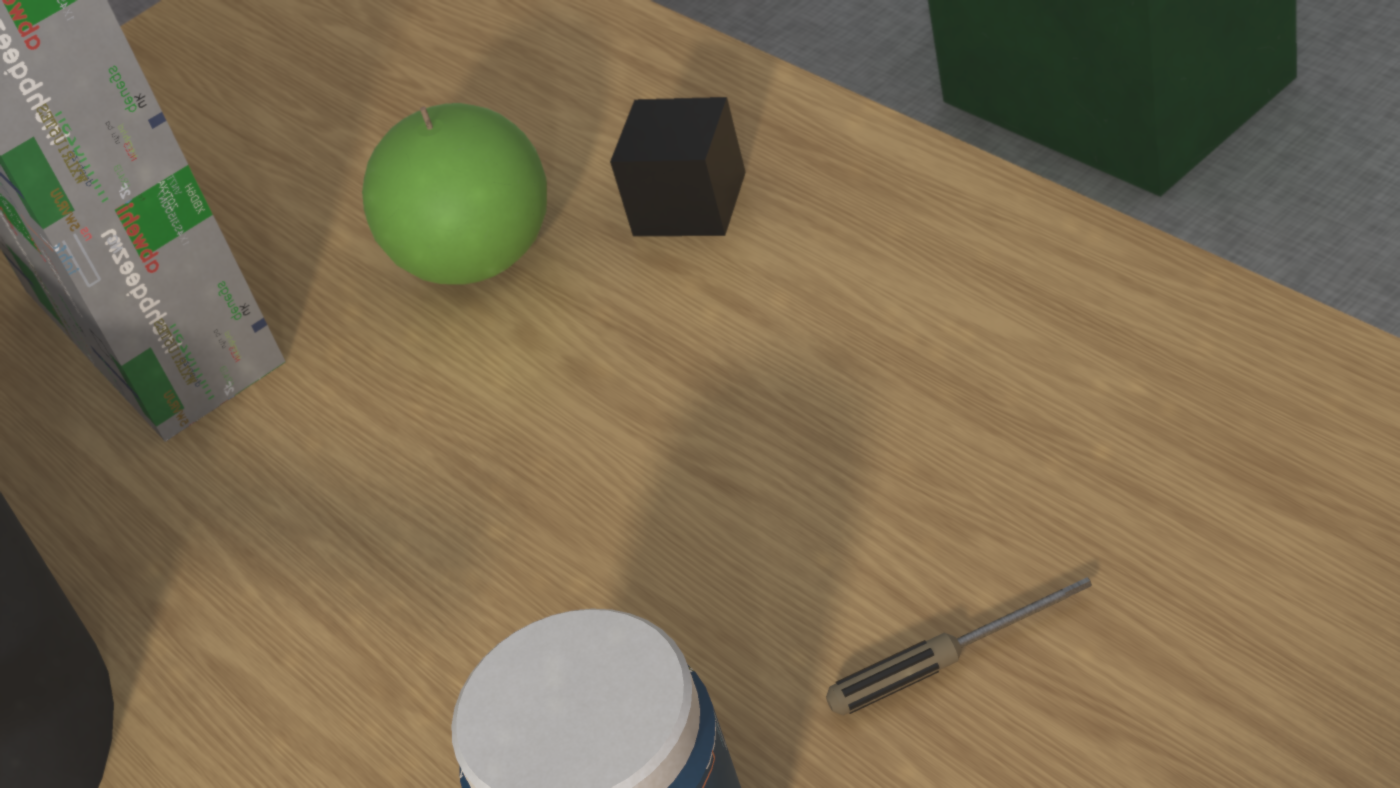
Please compare the screwdriver seen at (925,659) and the block seen at (678,167) and say which is nearer to the camera. Answer in a sentence. Pretty sure it's the screwdriver.
In this photo, does the spot at pixel (74,123) lie less than 100 cm from the point the shot was taken from? Reply YES or NO. YES.
How far does the camera sit from the spot at pixel (10,591)? Tell me briefly. 67.7 cm.
At what distance from the camera does the spot at pixel (1358,490) appear? Answer in a sentence. The depth is 70.1 cm.
